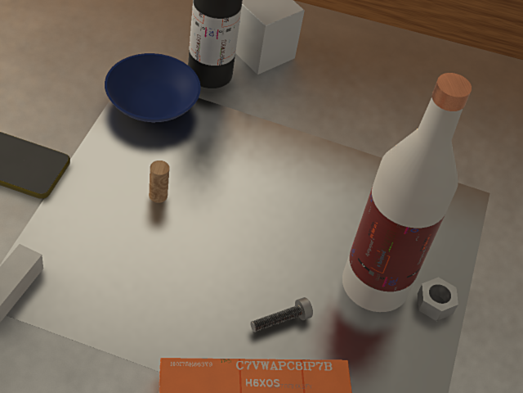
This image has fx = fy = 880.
Input: What's the distance to the bowl seen at 152,87 from the camera position in cm? Number only.
Output: 112.8
Input: dist pixel 45,171 to the bolt seen at 284,315 in cm? Number only.
Output: 32.7
Input: between the bottle seen at 407,204 and the nut seen at 440,291 which is further from camera
Output: nut
